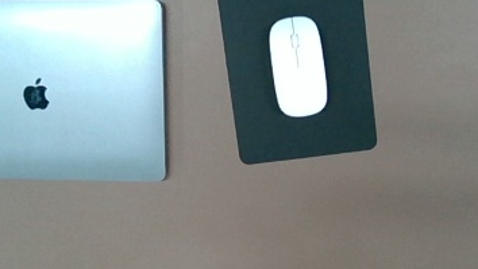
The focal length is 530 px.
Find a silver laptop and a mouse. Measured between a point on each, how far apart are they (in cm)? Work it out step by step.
Silver laptop: at (30, 88), depth: about 61.1 cm
Mouse: at (295, 35), depth: about 58.0 cm
Gap in the image plane: about 31.3 cm
Depth gap = 61.1 - 58.0 = 3.1 cm
Straight-line distance = sqrt(gap in the image plane^2 + depth gap^2) = sqrt(31.3^2 + 3.1^2) = 31.5 cm
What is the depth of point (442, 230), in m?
0.638
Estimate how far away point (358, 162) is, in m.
0.627
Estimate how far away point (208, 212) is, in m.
0.638
